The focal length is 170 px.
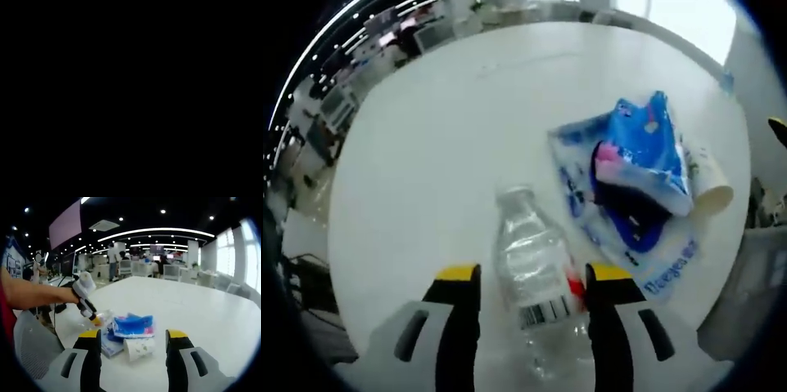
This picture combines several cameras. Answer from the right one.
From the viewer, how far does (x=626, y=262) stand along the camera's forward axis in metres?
0.129

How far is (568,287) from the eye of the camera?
0.286ft

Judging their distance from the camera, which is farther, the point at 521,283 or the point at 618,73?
the point at 618,73

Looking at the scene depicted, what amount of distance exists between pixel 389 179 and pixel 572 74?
0.372 metres

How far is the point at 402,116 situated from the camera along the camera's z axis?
0.264m

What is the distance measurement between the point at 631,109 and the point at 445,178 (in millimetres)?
238

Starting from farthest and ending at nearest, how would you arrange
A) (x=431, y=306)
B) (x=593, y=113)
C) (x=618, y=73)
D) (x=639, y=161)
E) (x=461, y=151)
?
(x=618, y=73)
(x=593, y=113)
(x=461, y=151)
(x=639, y=161)
(x=431, y=306)

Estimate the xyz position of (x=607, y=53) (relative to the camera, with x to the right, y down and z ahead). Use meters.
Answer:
(0.230, -0.421, 0.364)

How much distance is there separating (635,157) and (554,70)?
0.279 meters

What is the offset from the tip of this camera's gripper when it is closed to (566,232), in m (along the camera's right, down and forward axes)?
(0.034, -0.013, 0.029)

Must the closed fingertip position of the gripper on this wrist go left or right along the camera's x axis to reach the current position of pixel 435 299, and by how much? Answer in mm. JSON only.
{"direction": "left", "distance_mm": 44}

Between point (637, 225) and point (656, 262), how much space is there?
1.85 inches

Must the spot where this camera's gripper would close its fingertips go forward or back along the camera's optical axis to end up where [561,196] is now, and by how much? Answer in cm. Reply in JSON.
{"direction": "forward", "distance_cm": 4.5}

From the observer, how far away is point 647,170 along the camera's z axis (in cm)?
10.4

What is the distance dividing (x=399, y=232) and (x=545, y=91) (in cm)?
29.7

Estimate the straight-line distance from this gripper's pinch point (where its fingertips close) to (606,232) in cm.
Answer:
7.4

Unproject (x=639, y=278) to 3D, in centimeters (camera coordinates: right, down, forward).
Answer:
(9.5, 7.7, 11.8)

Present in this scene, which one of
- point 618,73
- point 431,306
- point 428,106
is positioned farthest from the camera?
point 618,73

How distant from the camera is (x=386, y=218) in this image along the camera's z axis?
6.54 inches

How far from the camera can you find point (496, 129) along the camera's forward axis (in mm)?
216

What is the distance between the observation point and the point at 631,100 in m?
0.242

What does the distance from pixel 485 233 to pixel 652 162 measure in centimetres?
16.1

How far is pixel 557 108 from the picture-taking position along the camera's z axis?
229 mm

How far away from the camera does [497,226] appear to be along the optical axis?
15.9 centimetres

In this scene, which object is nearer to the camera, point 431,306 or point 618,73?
point 431,306

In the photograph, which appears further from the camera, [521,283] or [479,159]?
[479,159]

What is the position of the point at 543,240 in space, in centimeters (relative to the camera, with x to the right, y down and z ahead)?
(0.7, 3.0, 10.5)
